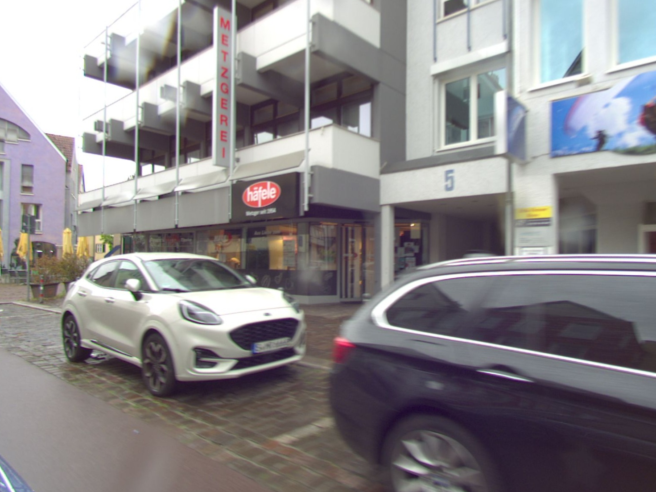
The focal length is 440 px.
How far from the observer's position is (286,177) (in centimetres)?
1045

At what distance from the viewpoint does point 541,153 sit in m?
7.70

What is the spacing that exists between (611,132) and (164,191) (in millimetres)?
12465

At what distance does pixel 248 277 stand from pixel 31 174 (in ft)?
121

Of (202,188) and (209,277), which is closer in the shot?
(209,277)

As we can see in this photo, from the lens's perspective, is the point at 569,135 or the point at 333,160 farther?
the point at 333,160

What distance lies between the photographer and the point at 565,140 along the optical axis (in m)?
7.40

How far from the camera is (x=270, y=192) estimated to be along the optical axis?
1089 centimetres

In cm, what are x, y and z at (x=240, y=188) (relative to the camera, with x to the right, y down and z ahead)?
(-228, -147, 1176)

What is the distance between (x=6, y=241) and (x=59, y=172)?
6.23m

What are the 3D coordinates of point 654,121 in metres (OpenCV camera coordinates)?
(5.06, -1.88, 6.63)

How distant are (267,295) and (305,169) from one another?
5484 mm

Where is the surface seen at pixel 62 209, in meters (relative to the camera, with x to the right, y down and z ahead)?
(-20.83, -2.79, 36.28)

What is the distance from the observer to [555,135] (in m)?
7.54

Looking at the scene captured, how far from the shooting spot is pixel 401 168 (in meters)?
11.6

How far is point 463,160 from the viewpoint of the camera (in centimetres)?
1035

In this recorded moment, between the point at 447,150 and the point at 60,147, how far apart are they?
42.6 m

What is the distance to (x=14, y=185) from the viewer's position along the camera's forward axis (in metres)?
34.8

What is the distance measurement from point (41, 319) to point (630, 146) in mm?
13076

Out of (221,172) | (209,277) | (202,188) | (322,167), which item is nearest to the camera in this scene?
(209,277)

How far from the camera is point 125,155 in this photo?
22.1m

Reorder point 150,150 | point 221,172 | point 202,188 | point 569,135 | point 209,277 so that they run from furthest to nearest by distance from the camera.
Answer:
point 150,150 → point 202,188 → point 221,172 → point 569,135 → point 209,277

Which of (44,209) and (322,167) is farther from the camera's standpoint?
(44,209)
